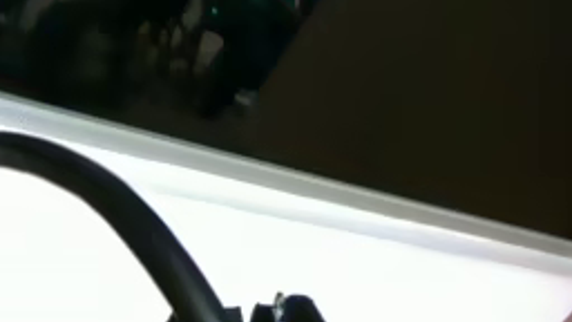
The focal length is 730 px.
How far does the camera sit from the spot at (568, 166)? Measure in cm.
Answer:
97.1 cm
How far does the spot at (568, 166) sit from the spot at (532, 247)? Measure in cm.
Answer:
12.0 cm
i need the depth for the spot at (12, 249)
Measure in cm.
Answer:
56.9 cm
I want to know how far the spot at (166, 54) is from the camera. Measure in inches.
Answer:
23.3 in
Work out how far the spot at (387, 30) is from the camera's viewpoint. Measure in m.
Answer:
0.686 m
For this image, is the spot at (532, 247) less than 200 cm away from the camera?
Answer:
yes
